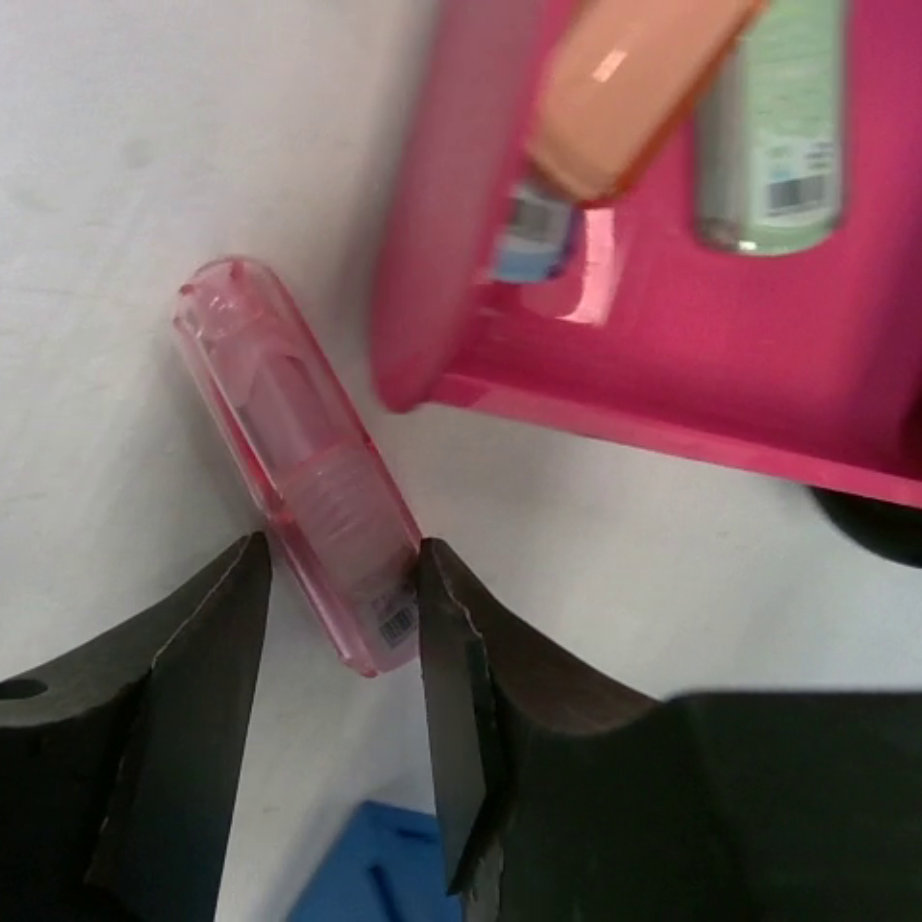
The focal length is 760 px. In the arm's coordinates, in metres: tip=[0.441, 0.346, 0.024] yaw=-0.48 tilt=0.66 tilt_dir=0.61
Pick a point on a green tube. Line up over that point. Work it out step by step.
Green tube: at (775, 135)
Going straight down, the gripper lands at: (339, 555)
Offset right in the picture ≈ 0.080 m
Offset up in the picture ≈ 0.079 m
Picture right, in the arm's axes = (cos(yaw), sin(yaw)) = (cos(-0.48), sin(-0.48)) = (0.887, -0.462)
Picture up, in the arm's axes = (-sin(yaw), cos(yaw)) = (0.462, 0.887)
Move = offset right × picture right + offset up × picture up = 0.080 × (0.887, -0.462) + 0.079 × (0.462, 0.887) = (0.107, 0.033) m
New position = tip + move = (0.441, 0.346) + (0.107, 0.033) = (0.548, 0.379) m
Length of the move = √(0.107² + 0.033²) = 0.112 m
Lined up to begin with (within 0.02 m)? 0.112 ≥ 0.02, so no
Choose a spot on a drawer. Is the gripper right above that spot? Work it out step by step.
Drawer: at (679, 385)
Going straight down, the gripper lands at: (339, 555)
Offset right in the picture ≈ 0.076 m
Offset up in the picture ≈ 0.030 m
Picture right, in the arm's axes = (cos(yaw), sin(yaw)) = (cos(-0.48), sin(-0.48)) = (0.887, -0.462)
Picture up, in the arm's axes = (-sin(yaw), cos(yaw)) = (0.462, 0.887)
Move = offset right × picture right + offset up × picture up = 0.076 × (0.887, -0.462) + 0.030 × (0.462, 0.887) = (0.081, -0.009) m
New position = tip + move = (0.441, 0.346) + (0.081, -0.009) = (0.522, 0.337) m
Length of the move = √(0.081² + (-0.009)²) = 0.081 m
Lined up (within 0.02 m)? 0.081 ≥ 0.02, so no
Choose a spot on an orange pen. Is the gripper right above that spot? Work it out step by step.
Orange pen: at (621, 77)
Going straight down, the gripper lands at: (339, 555)
Offset right in the picture ≈ 0.031 m
Offset up in the picture ≈ 0.083 m
Picture right, in the arm's axes = (cos(yaw), sin(yaw)) = (cos(-0.48), sin(-0.48)) = (0.887, -0.462)
Picture up, in the arm's axes = (-sin(yaw), cos(yaw)) = (0.462, 0.887)
Move = offset right × picture right + offset up × picture up = 0.031 × (0.887, -0.462) + 0.083 × (0.462, 0.887) = (0.066, 0.059) m
New position = tip + move = (0.441, 0.346) + (0.066, 0.059) = (0.507, 0.405) m
Length of the move = √(0.066² + 0.059²) = 0.089 m
Lined up (within 0.02 m)? 0.089 ≥ 0.02, so no
